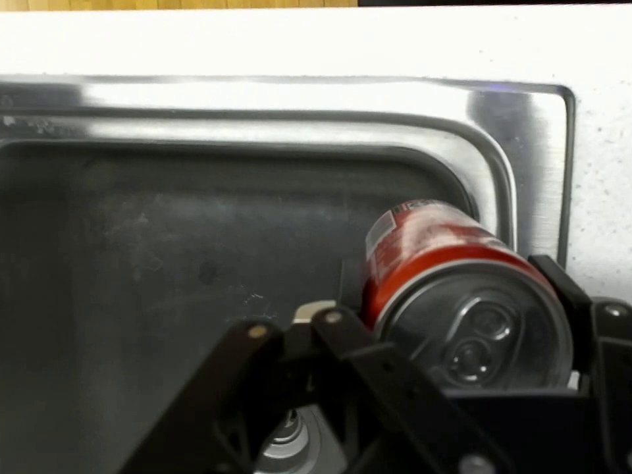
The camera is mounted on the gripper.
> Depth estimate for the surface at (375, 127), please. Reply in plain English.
Its depth is about 289 mm.
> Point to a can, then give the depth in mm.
(422, 240), 153 mm
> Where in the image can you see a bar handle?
This photo doesn't show any bar handle.
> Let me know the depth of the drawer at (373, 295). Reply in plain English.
This photo doesn't show any drawer.
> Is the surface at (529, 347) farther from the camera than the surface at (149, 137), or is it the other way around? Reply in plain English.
The surface at (149, 137) sits farther back.
